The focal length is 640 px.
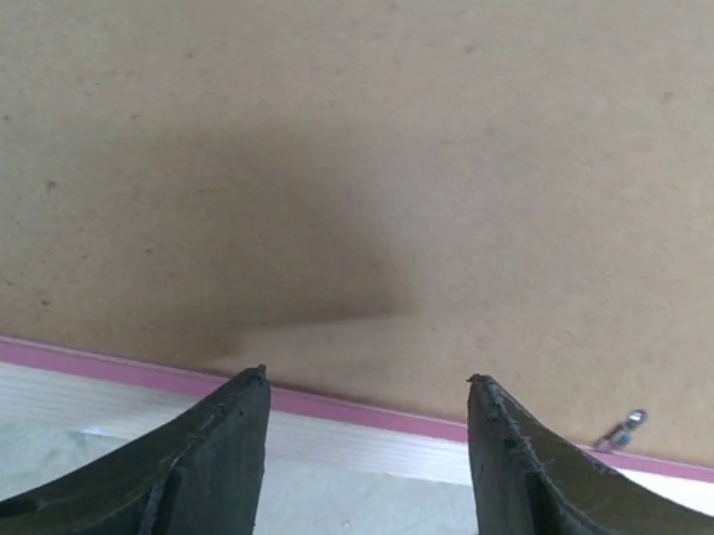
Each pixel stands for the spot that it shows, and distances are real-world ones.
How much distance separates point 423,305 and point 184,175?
70 millimetres

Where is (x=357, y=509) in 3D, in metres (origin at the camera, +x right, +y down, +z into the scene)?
(0.000, 0.080, 0.209)

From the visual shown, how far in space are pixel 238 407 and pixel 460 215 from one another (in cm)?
7.5

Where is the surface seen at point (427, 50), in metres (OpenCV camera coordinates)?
(0.016, -0.048, 0.140)

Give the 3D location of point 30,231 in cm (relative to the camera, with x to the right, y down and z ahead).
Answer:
(-7.0, -0.8, 14.1)

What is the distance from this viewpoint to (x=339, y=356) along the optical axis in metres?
0.17

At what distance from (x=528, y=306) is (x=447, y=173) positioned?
5.0 centimetres

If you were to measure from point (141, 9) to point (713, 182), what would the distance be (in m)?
0.15

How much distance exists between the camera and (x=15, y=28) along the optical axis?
12.2 centimetres

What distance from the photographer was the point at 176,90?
132 mm

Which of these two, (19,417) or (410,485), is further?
(410,485)

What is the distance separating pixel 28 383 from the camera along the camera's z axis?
157mm

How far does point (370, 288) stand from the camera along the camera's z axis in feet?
0.54

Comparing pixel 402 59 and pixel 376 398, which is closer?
pixel 402 59

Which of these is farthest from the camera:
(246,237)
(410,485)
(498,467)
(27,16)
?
(410,485)

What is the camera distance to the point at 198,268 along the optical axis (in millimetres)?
151

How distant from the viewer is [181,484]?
0.09m

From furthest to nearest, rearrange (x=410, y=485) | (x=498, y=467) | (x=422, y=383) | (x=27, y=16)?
1. (x=410, y=485)
2. (x=422, y=383)
3. (x=27, y=16)
4. (x=498, y=467)

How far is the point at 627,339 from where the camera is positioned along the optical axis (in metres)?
0.20

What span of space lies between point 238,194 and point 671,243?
0.414 ft

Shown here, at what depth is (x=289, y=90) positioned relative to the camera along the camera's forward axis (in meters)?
0.14

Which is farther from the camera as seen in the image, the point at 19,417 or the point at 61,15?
the point at 19,417

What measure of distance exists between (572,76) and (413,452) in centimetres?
12.4
